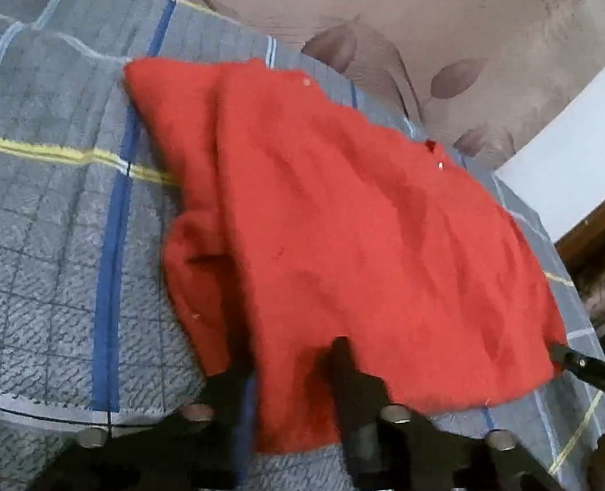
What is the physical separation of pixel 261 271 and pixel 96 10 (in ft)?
0.851

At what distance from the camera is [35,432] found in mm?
69

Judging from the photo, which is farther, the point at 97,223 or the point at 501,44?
the point at 501,44

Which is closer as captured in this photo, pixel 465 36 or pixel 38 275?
pixel 38 275

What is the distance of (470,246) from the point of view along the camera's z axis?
0.236m

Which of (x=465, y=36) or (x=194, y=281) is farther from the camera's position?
(x=465, y=36)

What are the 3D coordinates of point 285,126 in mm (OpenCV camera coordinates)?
(-9, -64, 183)

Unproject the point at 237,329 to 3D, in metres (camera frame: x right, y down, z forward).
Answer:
(-0.022, 0.029, 0.118)

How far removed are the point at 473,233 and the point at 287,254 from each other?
19.0 cm

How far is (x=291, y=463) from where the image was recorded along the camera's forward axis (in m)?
0.109

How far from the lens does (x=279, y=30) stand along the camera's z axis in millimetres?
324

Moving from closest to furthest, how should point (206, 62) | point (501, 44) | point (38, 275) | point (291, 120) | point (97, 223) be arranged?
point (38, 275) → point (97, 223) → point (291, 120) → point (206, 62) → point (501, 44)

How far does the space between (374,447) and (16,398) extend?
0.331 ft

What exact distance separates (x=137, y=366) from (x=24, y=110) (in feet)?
0.453

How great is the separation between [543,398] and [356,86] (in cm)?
37.8

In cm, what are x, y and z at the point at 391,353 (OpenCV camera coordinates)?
(3.9, 4.7, 14.6)

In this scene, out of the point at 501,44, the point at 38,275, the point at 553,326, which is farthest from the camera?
the point at 501,44

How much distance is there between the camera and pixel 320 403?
4.32 inches

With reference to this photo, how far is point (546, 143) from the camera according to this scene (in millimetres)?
509

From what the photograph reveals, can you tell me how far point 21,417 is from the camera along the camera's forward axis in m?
0.069

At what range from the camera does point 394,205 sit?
8.03 inches

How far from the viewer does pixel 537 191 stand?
24.74 inches

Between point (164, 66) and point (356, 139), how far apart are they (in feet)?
0.416
